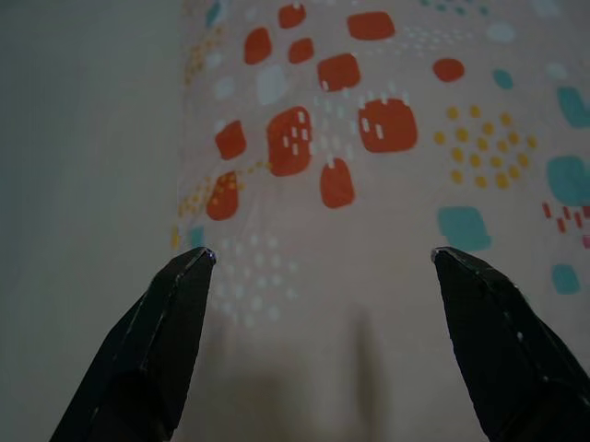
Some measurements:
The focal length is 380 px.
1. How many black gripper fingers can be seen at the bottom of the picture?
There are two black gripper fingers.
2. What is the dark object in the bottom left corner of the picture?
A black gripper finger
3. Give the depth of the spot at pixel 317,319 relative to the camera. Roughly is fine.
21cm
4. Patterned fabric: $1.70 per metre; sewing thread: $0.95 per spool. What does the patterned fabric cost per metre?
$1.70 per metre
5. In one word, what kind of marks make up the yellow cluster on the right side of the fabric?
Dots
